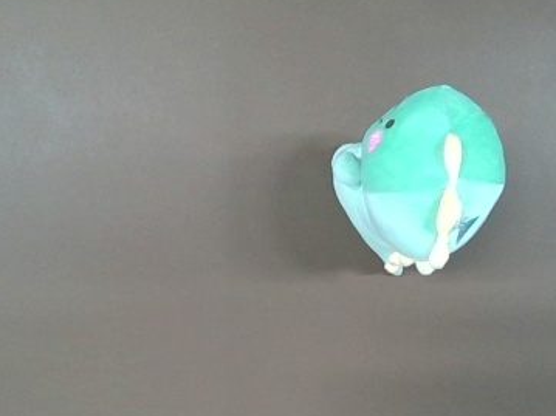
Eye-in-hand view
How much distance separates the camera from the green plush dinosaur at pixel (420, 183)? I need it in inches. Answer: 16.6 in, roughly.
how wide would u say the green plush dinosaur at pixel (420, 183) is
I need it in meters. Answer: Just about 0.109 m.
